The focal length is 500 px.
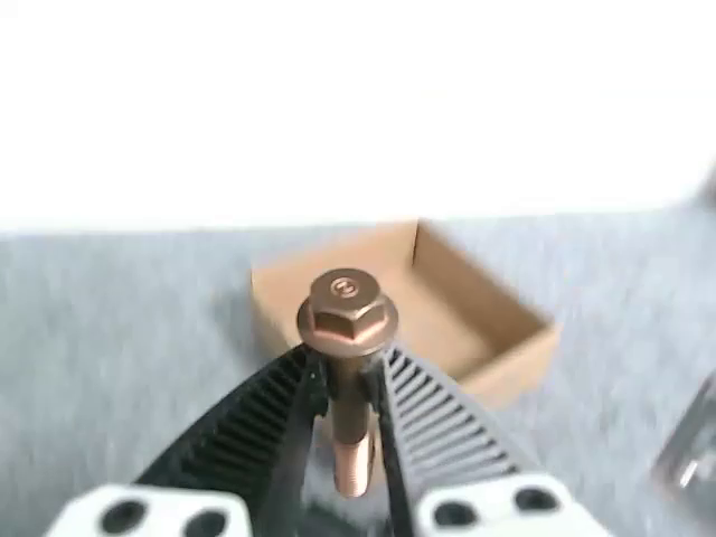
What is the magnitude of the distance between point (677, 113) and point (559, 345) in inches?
11.48

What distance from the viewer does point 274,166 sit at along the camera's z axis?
17.87 inches

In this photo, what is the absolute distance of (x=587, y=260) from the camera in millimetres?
477

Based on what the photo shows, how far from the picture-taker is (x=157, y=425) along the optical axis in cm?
31.0

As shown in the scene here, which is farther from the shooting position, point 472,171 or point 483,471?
point 472,171

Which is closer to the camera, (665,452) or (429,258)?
(665,452)

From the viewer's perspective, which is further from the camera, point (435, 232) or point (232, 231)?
point (232, 231)

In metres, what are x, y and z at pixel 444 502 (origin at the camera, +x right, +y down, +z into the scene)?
(0.013, 0.035, 0.076)

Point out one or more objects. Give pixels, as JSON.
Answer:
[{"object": "bolt", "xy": [348, 337]}]

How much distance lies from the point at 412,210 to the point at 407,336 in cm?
17.4

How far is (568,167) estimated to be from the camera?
1.705 ft

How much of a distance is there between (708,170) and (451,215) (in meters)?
0.298

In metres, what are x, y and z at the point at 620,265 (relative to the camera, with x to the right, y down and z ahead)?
(0.247, -0.003, 0.474)

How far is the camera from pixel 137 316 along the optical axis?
0.378 m

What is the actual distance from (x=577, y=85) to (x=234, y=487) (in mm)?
483

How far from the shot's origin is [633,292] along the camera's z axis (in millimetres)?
445

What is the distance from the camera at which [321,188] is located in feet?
1.567

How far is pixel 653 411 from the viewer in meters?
0.346
